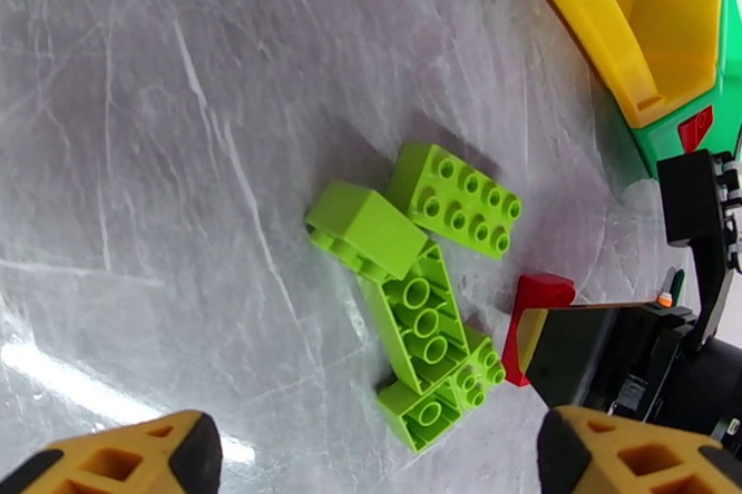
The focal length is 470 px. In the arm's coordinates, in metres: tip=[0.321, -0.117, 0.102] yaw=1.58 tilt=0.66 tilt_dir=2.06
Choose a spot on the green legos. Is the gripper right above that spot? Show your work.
Green legos: at (425, 303)
Going straight down, the gripper lands at: (242, 295)
Gap right in the picture ≈ 0.069 m
Gap up in the picture ≈ -0.011 m
Picture right, in the arm's axes = (cos(yaw), sin(yaw)) = (cos(1.58), sin(1.58)) = (-0.009, 1.000)
Picture up, in the arm's axes = (-sin(yaw), cos(yaw)) = (-1.000, -0.009)
Move = gap right · picture right + gap up · picture up = 0.069 · (-0.009, 1.000) + (-0.011) · (-1.000, -0.009) = (0.010, 0.069) m
Target = tip + move = (0.321, -0.117) + (0.010, 0.069) = (0.331, -0.048) m
Length of the move = √(0.010² + 0.069²) = 0.070 m
Lined up (within 0.02 m)? 0.070 ≥ 0.02, so no
